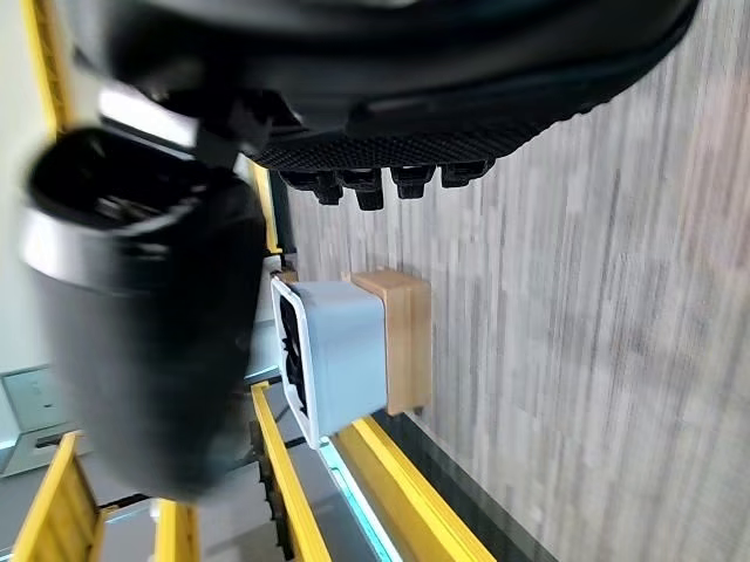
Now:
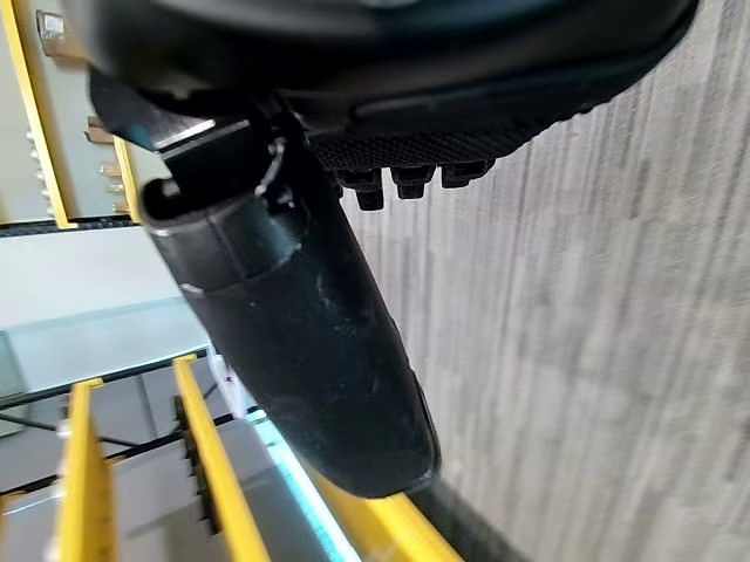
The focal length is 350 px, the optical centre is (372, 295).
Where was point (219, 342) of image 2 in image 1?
on the gripper
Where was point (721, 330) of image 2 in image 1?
out of view
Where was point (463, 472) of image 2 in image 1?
[542, 517]
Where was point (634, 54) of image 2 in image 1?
on the gripper
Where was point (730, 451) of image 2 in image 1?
out of view
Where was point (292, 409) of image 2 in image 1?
on the gripper
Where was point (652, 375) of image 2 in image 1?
out of view
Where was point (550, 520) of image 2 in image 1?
out of view
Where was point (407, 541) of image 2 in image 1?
out of view
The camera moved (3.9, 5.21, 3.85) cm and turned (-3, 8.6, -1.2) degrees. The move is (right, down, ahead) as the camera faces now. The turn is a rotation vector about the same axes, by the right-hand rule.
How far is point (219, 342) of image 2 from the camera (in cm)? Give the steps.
Same point in image 1: it moves with the camera, so can't triangulate
Depth by eye ≈ 6.0 cm
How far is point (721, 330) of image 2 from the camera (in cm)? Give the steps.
Same point in image 1: out of view, so can't triangulate
Depth by eye ≈ 49.6 cm
